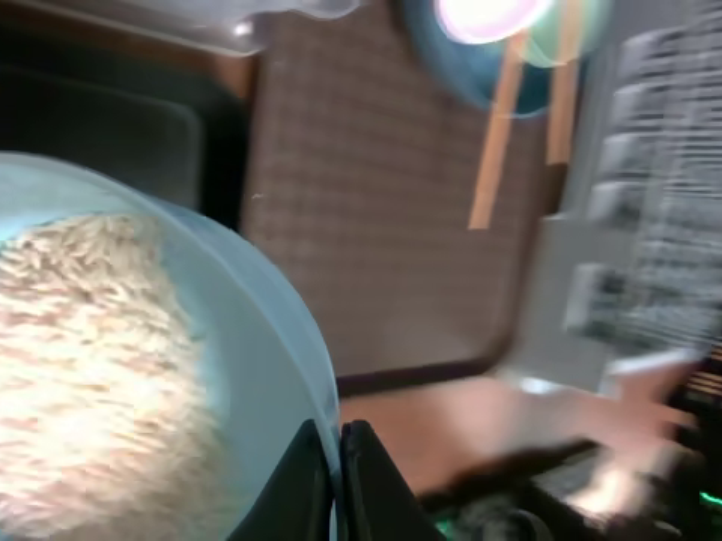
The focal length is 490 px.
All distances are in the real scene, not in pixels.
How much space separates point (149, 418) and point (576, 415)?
23.91 inches

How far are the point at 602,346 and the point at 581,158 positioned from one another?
16.2 centimetres

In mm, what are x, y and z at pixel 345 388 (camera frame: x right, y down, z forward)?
(-12, 86, 355)

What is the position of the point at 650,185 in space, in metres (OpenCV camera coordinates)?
(0.228, -0.067, 0.398)

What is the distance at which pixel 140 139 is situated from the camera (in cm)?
23.8

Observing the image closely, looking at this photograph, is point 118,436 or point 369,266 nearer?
point 118,436

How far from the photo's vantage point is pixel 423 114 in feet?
1.171

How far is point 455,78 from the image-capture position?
0.318 m

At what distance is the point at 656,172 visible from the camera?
1.295 feet

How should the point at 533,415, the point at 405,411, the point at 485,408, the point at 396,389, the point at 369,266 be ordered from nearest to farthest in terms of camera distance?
the point at 369,266 < the point at 396,389 < the point at 405,411 < the point at 485,408 < the point at 533,415

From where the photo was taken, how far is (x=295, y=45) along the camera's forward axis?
0.283 m

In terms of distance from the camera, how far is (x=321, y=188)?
313mm

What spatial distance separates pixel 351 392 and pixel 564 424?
0.364m

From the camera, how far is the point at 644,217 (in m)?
0.402

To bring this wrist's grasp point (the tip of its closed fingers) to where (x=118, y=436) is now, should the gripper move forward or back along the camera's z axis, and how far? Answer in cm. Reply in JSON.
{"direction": "forward", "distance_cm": 2.8}

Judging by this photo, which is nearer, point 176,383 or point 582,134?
point 176,383

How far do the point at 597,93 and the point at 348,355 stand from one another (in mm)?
306

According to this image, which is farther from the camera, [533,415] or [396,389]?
[533,415]

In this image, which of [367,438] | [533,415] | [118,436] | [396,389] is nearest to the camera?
[367,438]

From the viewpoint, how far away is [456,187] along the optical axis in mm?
394

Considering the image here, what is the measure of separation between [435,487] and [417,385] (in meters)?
0.131

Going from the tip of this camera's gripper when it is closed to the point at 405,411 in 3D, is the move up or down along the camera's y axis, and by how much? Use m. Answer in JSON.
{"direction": "down", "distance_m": 0.084}

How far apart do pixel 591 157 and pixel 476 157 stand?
4.25 inches

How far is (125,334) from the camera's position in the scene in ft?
0.394

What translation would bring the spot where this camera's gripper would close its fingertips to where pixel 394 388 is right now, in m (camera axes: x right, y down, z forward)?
(0.033, 0.058, 0.289)

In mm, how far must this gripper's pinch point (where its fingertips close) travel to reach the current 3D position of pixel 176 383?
50

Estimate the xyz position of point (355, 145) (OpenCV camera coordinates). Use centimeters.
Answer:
(-0.4, -8.3, 32.4)
